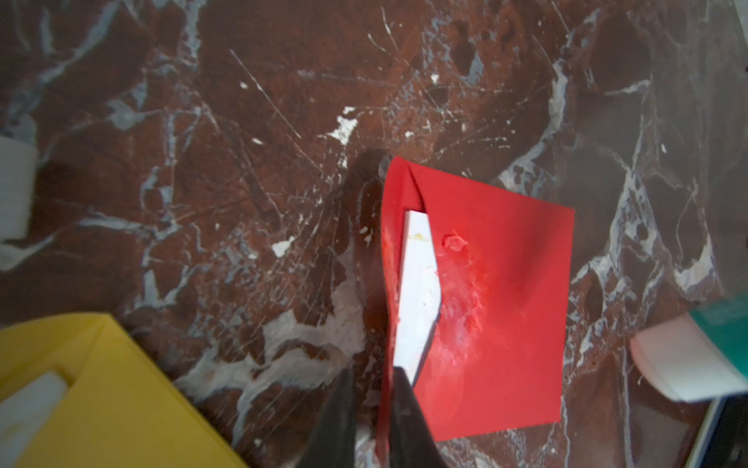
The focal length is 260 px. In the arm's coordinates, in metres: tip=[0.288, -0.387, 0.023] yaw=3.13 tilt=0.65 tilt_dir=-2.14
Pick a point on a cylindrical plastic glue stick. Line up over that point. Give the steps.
Cylindrical plastic glue stick: pixel (668, 353)
Spot straight below the gripper: (362, 369)
Error right in the picture ≈ 0.085 m
Error up in the picture ≈ 0.012 m
Picture right, in the arm's axes = (cos(yaw), sin(yaw)) = (cos(3.13), sin(3.13)) = (-1.000, 0.012)
Picture up, in the arm's axes = (-sin(yaw), cos(yaw)) = (-0.012, -1.000)
Move = error right · picture right + error up · picture up = 0.085 · (-1.000, 0.012) + 0.012 · (-0.012, -1.000) = (-0.085, -0.011) m
Goal = tip + move = (0.288, -0.387) + (-0.085, -0.011) = (0.203, -0.398) m
Distance to move = √((-0.085)² + (-0.011)²) = 0.086 m
Lined up already (within 0.02 m)? 0.086 ≥ 0.02, so no
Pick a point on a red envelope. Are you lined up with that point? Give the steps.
Red envelope: pixel (489, 379)
Spot straight below the gripper: (362, 369)
Error right in the picture ≈ 0.060 m
Error up in the picture ≈ -0.011 m
Picture right, in the arm's axes = (cos(yaw), sin(yaw)) = (cos(3.13), sin(3.13)) = (-1.000, 0.012)
Picture up, in the arm's axes = (-sin(yaw), cos(yaw)) = (-0.012, -1.000)
Move = error right · picture right + error up · picture up = 0.060 · (-1.000, 0.012) + (-0.011) · (-0.012, -1.000) = (-0.060, 0.012) m
Goal = tip + move = (0.288, -0.387) + (-0.060, 0.012) = (0.228, -0.375) m
Distance to move = √((-0.060)² + 0.012²) = 0.061 m
Lined up (within 0.02 m)? 0.061 ≥ 0.02, so no
